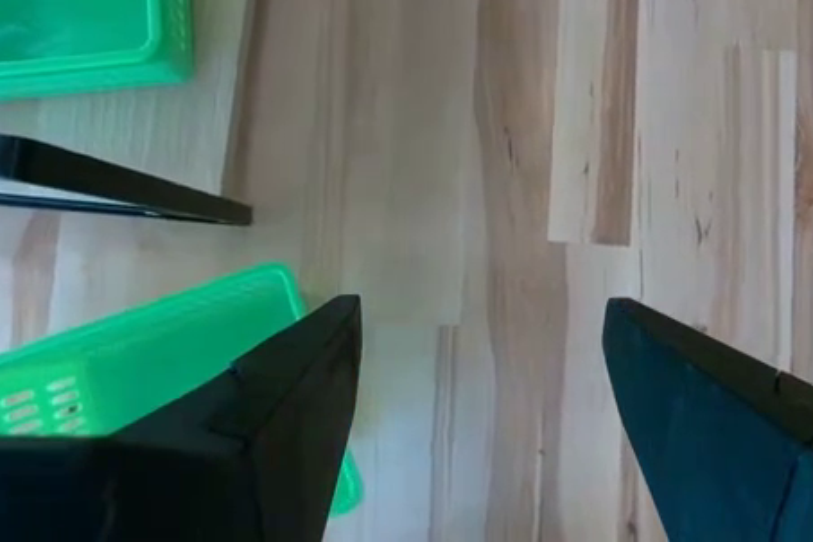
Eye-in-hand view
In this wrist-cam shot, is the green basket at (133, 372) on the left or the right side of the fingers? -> left
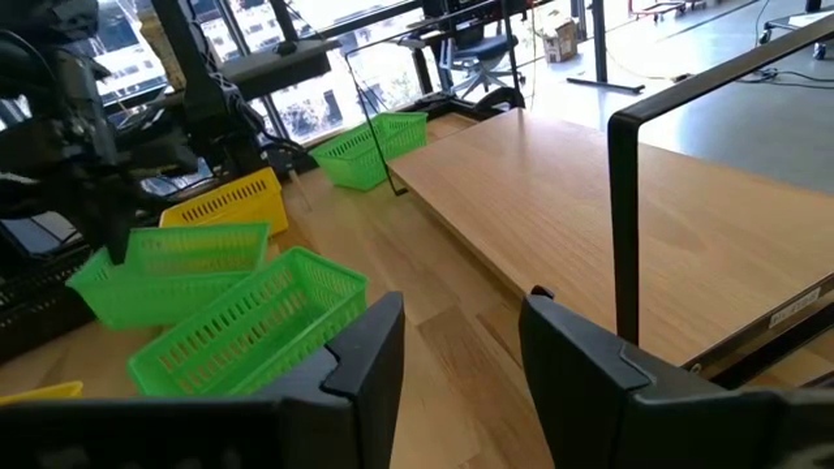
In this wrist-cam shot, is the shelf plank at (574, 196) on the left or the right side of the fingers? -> right
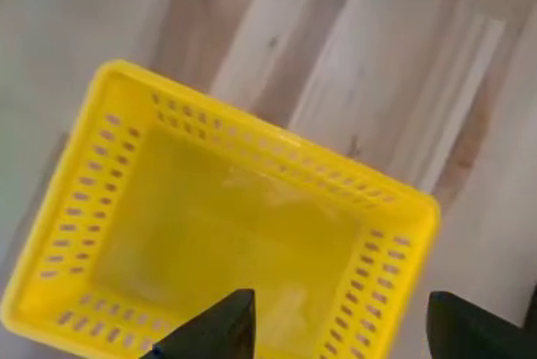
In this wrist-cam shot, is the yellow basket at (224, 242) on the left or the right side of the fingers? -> left
